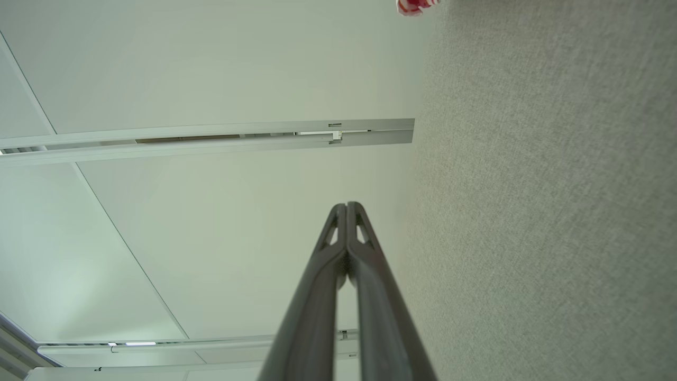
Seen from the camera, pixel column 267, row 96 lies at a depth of 65.4 cm.
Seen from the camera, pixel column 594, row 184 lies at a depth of 12.5 cm.
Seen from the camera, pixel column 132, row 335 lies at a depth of 124.1 cm.
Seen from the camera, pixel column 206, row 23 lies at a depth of 56.1 cm.
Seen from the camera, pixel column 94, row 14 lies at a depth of 53.6 cm.
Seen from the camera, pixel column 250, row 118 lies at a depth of 68.5 cm.
